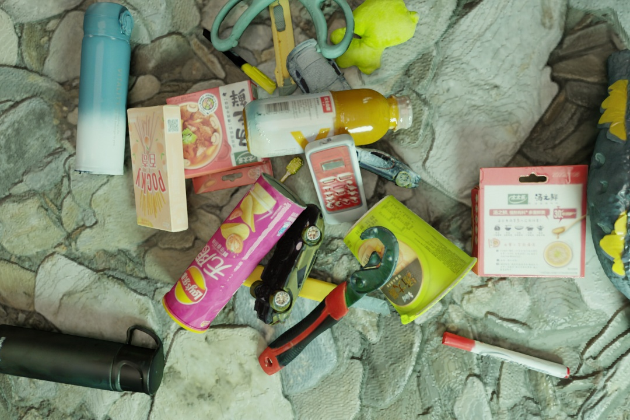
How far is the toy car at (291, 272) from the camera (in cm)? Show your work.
Edges: (316, 205), (259, 319)
Real span parallel to the image plane ≈ 15.7 cm
Span in pixels = √((316 - 259)² + (319 - 205)²) = 127 px
Focal length ≈ 540 px
Depth = focal length × real span / span in pixels = 540 × 15.7 / 127 = 66.8 cm
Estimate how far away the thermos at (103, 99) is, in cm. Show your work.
Edges: (108, 2), (98, 174)
Real span parallel to the image plane ≈ 22.8 cm
Span in pixels = √((108 - 98)² + (174 - 2)²) = 172 px
Depth = focal length × real span / span in pixels = 540 × 22.8 / 172 = 71.6 cm
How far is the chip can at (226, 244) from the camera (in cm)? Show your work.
Edges: (285, 188), (176, 322)
Real span parallel to the image plane ≈ 21.6 cm
Span in pixels = √((285 - 176)² + (322 - 188)²) = 173 px
Depth = focal length × real span / span in pixels = 540 × 21.6 / 173 = 67.4 cm
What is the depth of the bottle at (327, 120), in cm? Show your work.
Edges: (244, 129), (412, 110)
Real span parallel to the image plane ≈ 19.4 cm
Span in pixels = √((412 - 244)² + (129 - 110)²) = 169 px
Depth = focal length × real span / span in pixels = 540 × 19.4 / 169 = 62.0 cm
